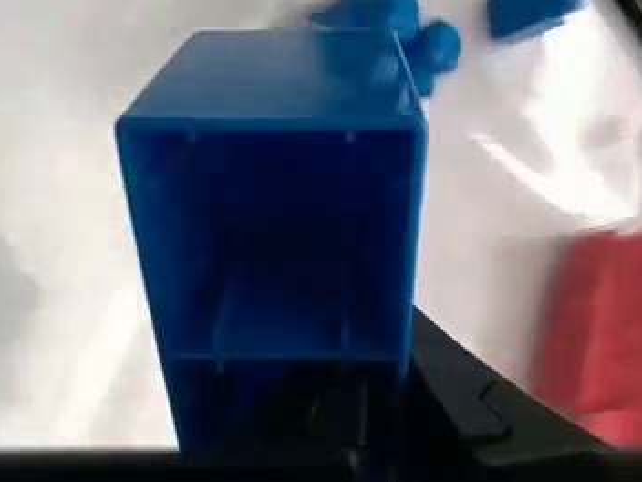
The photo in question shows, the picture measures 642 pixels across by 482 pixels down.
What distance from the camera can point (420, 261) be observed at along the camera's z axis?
34.1cm

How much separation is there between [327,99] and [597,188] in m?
0.476

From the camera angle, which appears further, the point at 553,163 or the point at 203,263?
the point at 553,163

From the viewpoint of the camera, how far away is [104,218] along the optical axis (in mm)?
226

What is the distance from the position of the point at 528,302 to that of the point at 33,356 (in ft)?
1.039

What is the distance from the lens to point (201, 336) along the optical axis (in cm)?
8.2

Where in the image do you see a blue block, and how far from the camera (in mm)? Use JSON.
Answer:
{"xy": [274, 210], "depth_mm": 109}

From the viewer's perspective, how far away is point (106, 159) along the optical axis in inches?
9.01

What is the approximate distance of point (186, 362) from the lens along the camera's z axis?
8.0cm

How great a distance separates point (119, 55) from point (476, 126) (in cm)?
23.9

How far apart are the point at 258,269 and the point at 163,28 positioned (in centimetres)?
18.8

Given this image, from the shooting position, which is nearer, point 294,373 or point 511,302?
point 294,373

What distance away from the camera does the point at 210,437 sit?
87 mm

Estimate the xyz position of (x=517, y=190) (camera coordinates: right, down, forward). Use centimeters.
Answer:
(13.6, -3.5, 41.3)

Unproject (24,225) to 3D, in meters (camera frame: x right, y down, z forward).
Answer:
(-0.105, -0.006, 0.207)

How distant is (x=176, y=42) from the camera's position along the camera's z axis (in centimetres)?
25.4

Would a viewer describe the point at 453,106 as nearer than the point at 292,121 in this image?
No

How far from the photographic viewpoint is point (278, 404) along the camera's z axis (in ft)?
0.222
